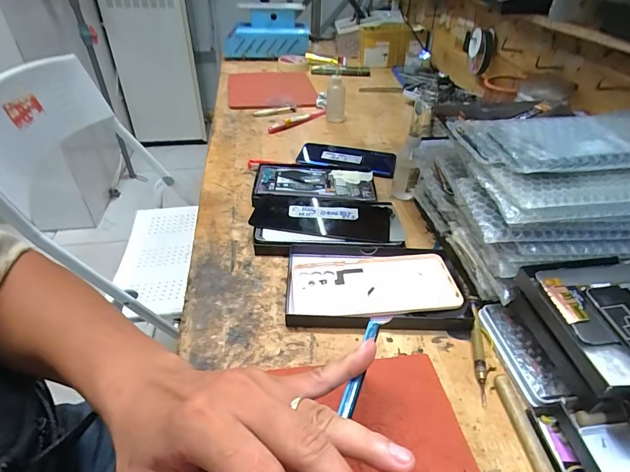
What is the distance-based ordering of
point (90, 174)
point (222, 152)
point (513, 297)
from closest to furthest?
1. point (513, 297)
2. point (222, 152)
3. point (90, 174)

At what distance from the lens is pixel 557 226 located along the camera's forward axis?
310mm

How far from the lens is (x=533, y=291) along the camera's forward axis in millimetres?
308

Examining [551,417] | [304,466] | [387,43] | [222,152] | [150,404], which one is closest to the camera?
[304,466]

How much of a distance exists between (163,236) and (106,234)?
0.720 metres

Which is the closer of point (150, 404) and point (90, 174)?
point (150, 404)

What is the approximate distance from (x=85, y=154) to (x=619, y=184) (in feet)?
5.628

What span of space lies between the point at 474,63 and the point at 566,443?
27.87 inches

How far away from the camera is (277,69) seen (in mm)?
899

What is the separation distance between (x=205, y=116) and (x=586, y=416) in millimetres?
2105

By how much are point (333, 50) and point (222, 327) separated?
96.7 cm

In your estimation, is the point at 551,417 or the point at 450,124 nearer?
the point at 551,417

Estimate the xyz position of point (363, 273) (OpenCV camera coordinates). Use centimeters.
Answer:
(5.2, 4.0, 40.1)

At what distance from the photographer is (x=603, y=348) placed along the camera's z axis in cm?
25.9

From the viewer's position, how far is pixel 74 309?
0.294m

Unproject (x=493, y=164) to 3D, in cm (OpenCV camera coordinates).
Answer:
(15.0, -6.0, 31.6)

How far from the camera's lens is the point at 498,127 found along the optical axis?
1.069 feet

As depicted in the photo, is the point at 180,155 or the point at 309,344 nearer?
the point at 309,344

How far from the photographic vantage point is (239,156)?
0.597 meters

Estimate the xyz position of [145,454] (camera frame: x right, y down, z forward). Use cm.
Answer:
(-8.3, 10.7, 18.4)

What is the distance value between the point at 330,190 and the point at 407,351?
248mm

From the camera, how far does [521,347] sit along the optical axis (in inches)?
12.60

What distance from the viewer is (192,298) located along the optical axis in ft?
1.223
